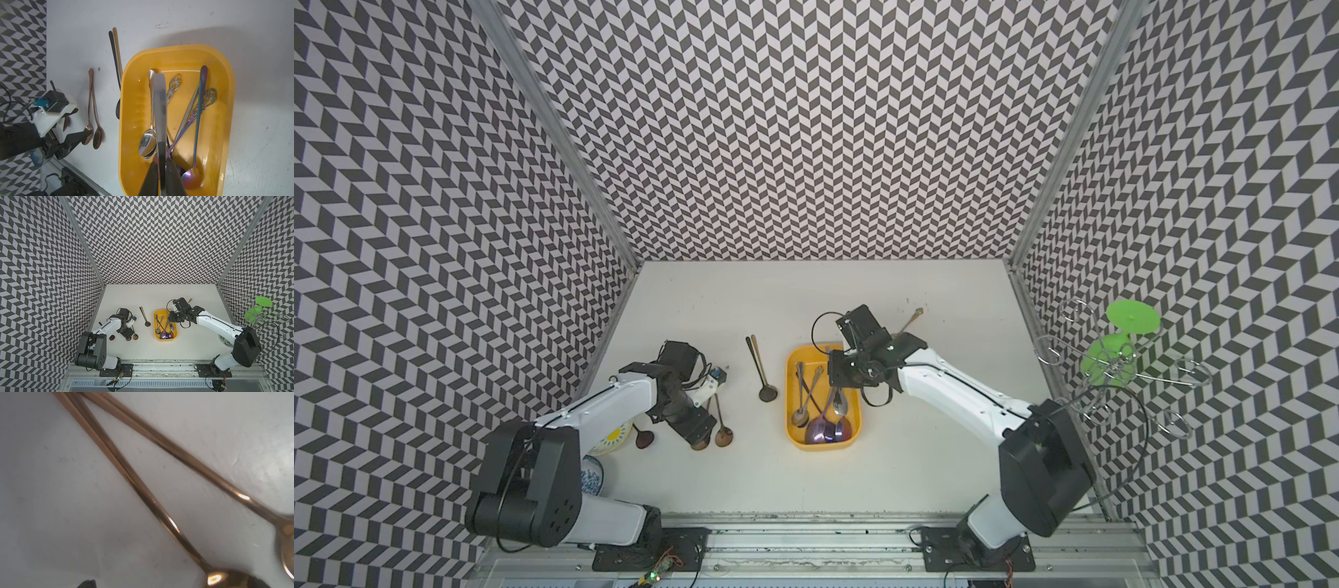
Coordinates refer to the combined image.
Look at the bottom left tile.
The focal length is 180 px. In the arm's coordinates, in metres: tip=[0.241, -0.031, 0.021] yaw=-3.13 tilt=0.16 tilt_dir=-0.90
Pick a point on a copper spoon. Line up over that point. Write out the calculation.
Copper spoon: at (132, 481)
Where the gripper would land: (164, 571)
Offset right in the picture: about -0.014 m
Offset up in the picture: about 0.051 m
Picture right, in the arm's axes = (cos(yaw), sin(yaw)) = (cos(-3.13), sin(-3.13)) = (-1.000, -0.012)
Picture up, in the arm's axes = (-sin(yaw), cos(yaw)) = (0.012, -1.000)
Move = offset right * picture right + offset up * picture up = -0.014 * (-1.000, -0.012) + 0.051 * (0.012, -1.000) = (0.015, -0.051) m
Target = tip + move = (0.241, -0.031) + (0.015, -0.051) = (0.256, -0.082) m
Distance to move = sqrt(0.015^2 + (-0.051)^2) = 0.053 m
Already lined up (within 0.02 m)? 0.053 >= 0.02, so no
